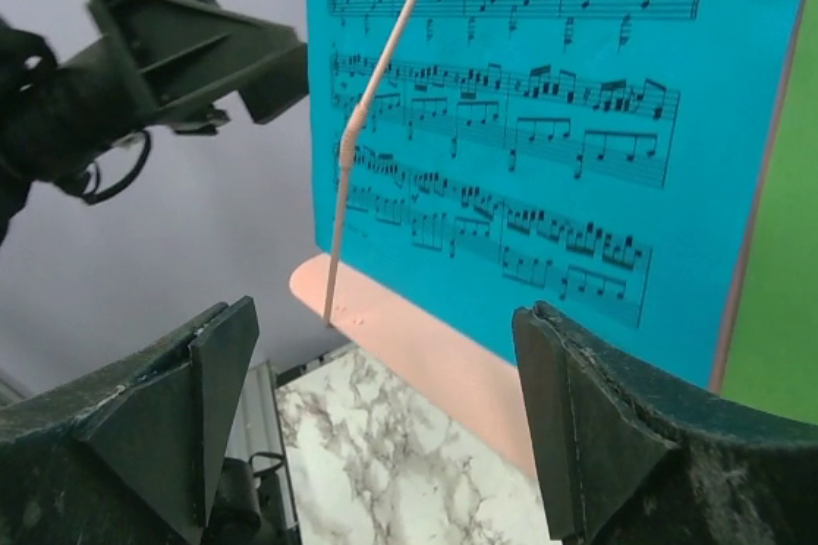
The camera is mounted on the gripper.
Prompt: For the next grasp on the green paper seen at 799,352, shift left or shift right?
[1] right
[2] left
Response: 1

